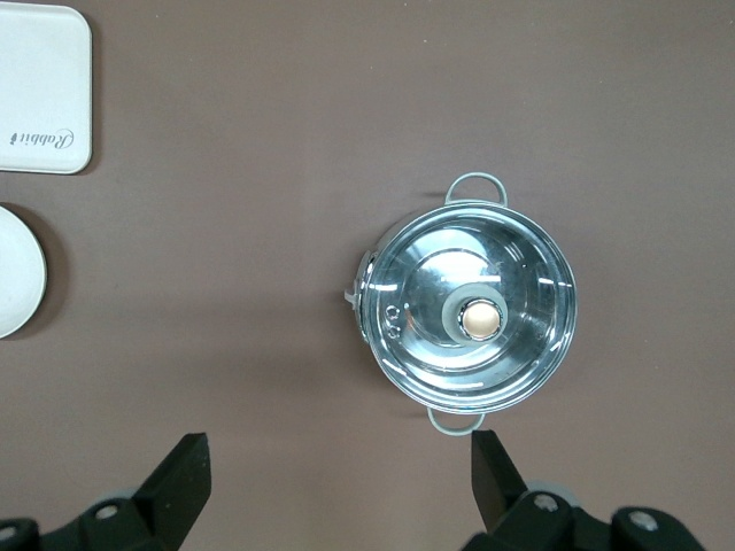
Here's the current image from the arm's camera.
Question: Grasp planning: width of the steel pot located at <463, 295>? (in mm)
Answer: About 242 millimeters.

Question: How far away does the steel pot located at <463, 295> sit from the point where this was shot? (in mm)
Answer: 471 millimeters.

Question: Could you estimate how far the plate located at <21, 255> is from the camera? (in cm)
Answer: That's 61.4 centimeters.

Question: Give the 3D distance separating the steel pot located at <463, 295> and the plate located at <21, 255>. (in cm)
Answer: Roughly 60.5 centimeters.

